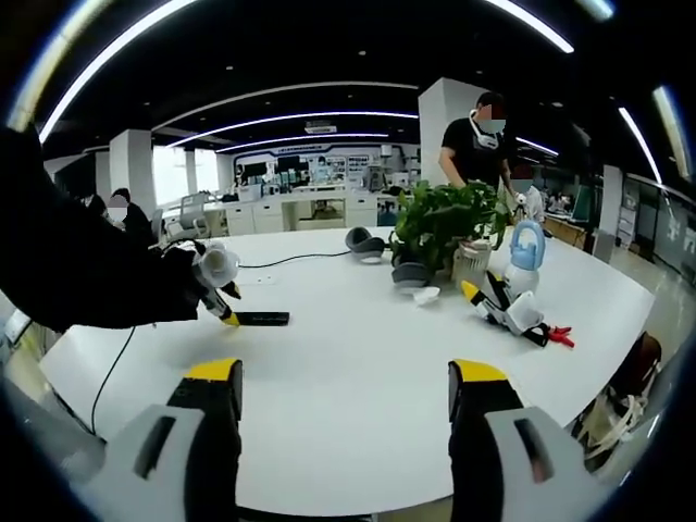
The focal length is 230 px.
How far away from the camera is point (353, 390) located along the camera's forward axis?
310 millimetres

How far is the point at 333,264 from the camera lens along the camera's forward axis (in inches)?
31.11

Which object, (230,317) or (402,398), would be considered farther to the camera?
(230,317)

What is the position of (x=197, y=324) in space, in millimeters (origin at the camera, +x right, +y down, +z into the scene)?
(-354, 151, 447)

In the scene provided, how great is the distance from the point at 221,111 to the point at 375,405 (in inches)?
178.18

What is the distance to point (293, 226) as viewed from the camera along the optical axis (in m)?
2.770

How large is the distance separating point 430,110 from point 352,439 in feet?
9.195

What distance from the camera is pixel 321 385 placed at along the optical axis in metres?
0.320

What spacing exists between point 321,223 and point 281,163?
7.072 ft

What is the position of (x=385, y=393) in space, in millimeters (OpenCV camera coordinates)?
(59, 201, 304)

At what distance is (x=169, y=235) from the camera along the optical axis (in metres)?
2.212

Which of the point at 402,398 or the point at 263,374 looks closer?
the point at 402,398

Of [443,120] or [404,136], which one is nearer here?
[443,120]

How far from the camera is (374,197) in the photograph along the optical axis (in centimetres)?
260.4

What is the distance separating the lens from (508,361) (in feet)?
1.070

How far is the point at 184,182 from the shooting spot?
3.777m

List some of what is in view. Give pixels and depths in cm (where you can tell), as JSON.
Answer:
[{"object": "person", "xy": [479, 147]}, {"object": "black sleeve", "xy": [76, 261]}, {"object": "potted plant", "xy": [439, 223], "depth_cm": 56.3}]

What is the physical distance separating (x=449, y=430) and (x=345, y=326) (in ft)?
0.969
